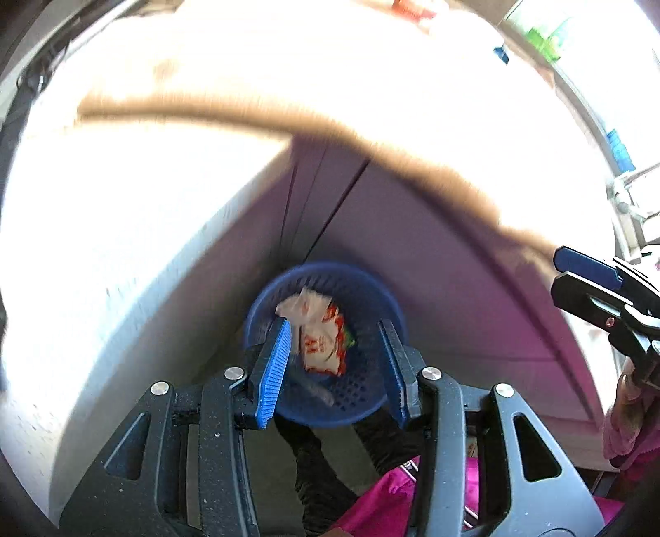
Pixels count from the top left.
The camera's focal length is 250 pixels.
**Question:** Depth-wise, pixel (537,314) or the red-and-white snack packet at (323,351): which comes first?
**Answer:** pixel (537,314)

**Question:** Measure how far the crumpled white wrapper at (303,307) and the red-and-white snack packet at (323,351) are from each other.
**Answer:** 0.110 m

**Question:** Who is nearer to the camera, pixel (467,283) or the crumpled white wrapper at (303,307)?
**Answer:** pixel (467,283)

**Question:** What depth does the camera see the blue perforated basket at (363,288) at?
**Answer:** 0.443 m

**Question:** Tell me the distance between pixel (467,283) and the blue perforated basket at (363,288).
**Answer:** 0.197 m

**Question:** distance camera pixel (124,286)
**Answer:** 0.094 m

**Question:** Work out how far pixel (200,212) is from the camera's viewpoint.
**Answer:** 0.111 m

